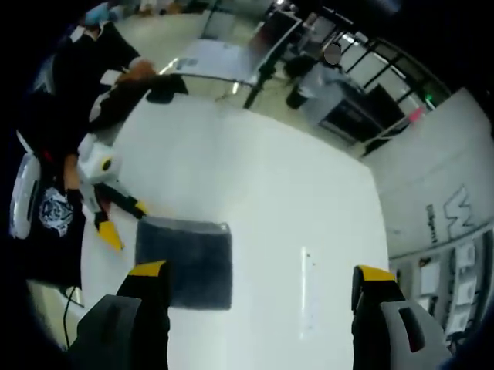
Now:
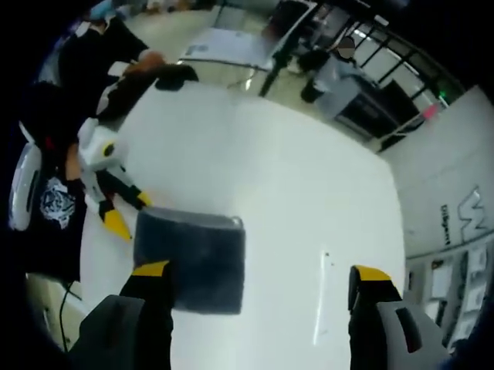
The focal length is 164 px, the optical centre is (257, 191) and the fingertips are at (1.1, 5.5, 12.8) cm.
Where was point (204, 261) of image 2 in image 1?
[197, 263]
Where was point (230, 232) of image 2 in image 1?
[218, 236]
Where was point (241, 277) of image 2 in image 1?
[230, 276]
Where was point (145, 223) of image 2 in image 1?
[144, 231]
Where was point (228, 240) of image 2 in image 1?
[217, 243]
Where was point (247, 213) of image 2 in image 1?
[234, 219]
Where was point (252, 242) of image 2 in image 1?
[239, 245]
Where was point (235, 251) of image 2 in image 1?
[223, 253]
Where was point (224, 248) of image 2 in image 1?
[213, 251]
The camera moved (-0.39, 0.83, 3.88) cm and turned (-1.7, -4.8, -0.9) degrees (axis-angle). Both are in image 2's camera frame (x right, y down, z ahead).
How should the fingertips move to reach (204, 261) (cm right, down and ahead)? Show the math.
Same point in image 1: (197, 263)
Lens distortion: too large to triangulate
Depth by eye ≈ 22.7 cm
Right of the camera ≈ -8.0 cm
Down from the camera ≈ 10.8 cm
From the fingertips = (right, down, depth) − fingertips = (-8.0, 10.8, 22.7) − (1.1, 5.5, 12.8) = (-9.1, 5.3, 9.9) cm
Would closing now pinch that exact spot? no
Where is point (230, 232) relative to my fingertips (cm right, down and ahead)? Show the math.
Same point in image 1: (218, 236)
Lens distortion: small
With the camera's turn undone = (218, 236) rotated by (1.7, 4.8, 0.9) degrees = (232, 230)
Disparity in x = 232 − 230 = 2 px, too small to triangulate
Depth by eye ≈ 24.8 cm
Right of the camera ≈ -4.2 cm
Down from the camera ≈ 6.3 cm
From the fingertips = (right, down, depth) − fingertips = (-4.2, 6.3, 24.8) − (1.1, 5.5, 12.8) = (-5.3, 0.8, 12.0) cm
Would closing now pinch that exact spot? no
